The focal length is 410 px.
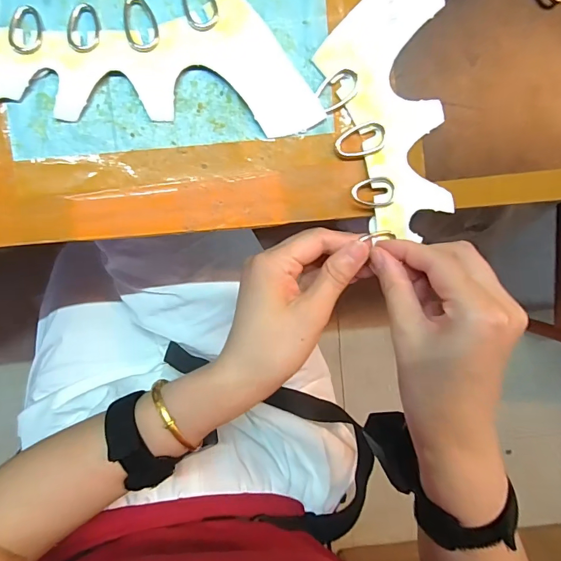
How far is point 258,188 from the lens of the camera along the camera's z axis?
0.262 meters

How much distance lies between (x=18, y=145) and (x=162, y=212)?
0.320ft

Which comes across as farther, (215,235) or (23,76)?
(215,235)

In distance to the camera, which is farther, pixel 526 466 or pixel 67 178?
pixel 526 466

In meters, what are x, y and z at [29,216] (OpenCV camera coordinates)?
(-0.157, -0.040, 0.239)

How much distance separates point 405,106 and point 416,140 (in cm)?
2.2

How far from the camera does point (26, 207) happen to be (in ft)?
0.783

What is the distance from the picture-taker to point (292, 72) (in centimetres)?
25.1

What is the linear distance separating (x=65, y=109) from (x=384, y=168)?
202 mm

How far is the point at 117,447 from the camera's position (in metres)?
0.259

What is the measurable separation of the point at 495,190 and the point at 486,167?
0.098 m

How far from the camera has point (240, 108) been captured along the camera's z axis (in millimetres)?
254

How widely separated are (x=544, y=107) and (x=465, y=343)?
17.8 cm

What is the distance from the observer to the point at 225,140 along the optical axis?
0.255m

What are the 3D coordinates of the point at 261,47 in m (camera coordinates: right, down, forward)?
(-0.013, -0.144, 0.247)

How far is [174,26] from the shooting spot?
240mm

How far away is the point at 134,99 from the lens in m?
0.243

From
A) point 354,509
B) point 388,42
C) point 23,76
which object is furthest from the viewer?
point 354,509

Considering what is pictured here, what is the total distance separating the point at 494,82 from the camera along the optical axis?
0.279 m

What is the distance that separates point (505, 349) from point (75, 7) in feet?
1.024

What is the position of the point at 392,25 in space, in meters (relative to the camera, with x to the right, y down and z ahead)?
(0.068, -0.161, 0.260)

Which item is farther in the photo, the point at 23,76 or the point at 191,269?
the point at 191,269

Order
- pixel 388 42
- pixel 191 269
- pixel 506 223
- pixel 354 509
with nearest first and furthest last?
1. pixel 388 42
2. pixel 191 269
3. pixel 354 509
4. pixel 506 223
